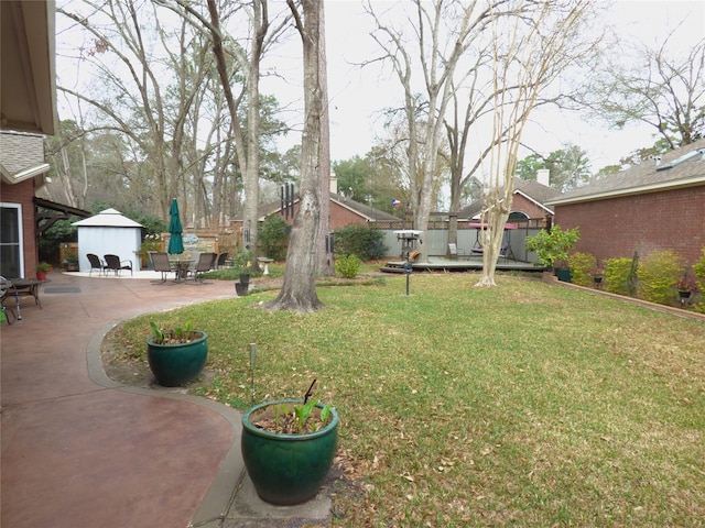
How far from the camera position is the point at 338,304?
792cm

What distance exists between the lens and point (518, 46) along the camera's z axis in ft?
36.4

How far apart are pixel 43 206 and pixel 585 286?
49.2ft

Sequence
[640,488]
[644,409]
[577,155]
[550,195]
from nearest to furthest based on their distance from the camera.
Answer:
[640,488]
[644,409]
[550,195]
[577,155]

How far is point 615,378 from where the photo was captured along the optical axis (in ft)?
14.6

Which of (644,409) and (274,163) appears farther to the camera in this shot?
(274,163)

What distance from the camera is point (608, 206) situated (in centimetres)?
1222

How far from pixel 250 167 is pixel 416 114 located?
1146 centimetres

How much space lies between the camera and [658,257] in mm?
8852

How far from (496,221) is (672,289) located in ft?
13.9

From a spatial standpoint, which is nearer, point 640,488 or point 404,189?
point 640,488

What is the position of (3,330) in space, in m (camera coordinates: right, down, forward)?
(-5.26, 1.01, 6.20)

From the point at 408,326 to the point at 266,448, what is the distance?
439cm

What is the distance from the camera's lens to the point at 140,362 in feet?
16.2

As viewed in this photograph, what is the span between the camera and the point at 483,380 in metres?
4.32

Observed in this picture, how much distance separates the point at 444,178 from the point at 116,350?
3399 cm

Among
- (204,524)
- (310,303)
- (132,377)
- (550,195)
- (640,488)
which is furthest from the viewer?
(550,195)

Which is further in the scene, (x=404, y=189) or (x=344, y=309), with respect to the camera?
(x=404, y=189)

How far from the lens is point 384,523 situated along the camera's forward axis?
2.28 meters

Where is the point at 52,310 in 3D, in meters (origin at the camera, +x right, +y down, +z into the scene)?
(-5.68, 0.89, 7.78)

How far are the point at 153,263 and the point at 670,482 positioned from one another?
40.8 ft

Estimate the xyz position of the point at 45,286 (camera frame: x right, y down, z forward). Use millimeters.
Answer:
(-8357, 615, 11203)

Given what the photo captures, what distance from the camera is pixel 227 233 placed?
19062 millimetres
